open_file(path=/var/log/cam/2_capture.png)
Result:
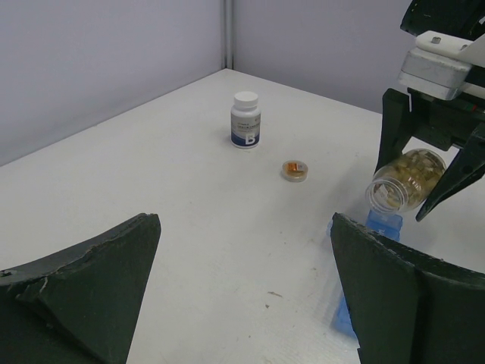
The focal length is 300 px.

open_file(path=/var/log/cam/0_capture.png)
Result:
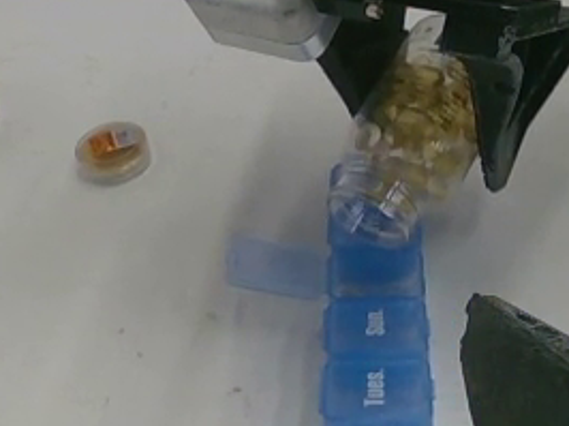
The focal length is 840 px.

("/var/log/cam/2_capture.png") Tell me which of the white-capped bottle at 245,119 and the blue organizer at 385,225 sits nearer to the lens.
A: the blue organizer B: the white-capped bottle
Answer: A: the blue organizer
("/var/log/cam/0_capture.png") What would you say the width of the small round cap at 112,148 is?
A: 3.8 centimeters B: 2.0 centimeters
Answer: A: 3.8 centimeters
